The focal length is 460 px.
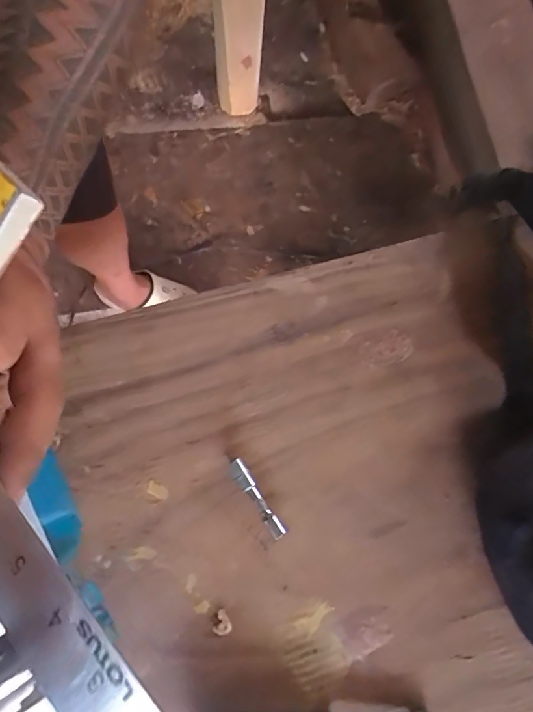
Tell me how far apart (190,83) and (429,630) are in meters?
1.289

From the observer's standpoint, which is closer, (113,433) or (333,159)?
(113,433)

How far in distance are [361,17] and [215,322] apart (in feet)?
3.606

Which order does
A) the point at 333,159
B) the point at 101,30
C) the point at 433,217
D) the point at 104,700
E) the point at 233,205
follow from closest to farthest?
1. the point at 104,700
2. the point at 101,30
3. the point at 433,217
4. the point at 233,205
5. the point at 333,159

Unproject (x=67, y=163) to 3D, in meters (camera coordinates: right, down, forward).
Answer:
(-0.128, -0.124, 0.295)

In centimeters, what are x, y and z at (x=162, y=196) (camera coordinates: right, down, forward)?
(-25.6, -39.3, 113.2)

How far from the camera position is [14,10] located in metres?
0.287

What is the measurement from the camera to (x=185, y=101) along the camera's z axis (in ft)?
3.922

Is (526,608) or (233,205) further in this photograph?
(233,205)

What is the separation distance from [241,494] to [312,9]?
1380 millimetres

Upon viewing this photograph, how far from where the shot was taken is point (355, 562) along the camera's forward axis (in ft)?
1.068

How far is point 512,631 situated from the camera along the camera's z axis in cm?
32.1

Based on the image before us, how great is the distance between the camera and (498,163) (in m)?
0.817

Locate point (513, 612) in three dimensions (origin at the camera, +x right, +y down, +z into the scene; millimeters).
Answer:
(169, 175, 313)

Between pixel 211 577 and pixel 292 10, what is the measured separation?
4.831 ft

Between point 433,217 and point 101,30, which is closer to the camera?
point 101,30

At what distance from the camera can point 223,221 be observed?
110.9 centimetres

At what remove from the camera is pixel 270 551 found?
12.70 inches

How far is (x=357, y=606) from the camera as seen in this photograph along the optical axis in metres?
0.317

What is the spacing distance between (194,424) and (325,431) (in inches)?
3.92

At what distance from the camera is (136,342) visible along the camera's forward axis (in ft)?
1.152

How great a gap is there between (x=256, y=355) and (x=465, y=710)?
0.282 metres

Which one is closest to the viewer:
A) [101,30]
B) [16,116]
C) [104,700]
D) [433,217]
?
[104,700]
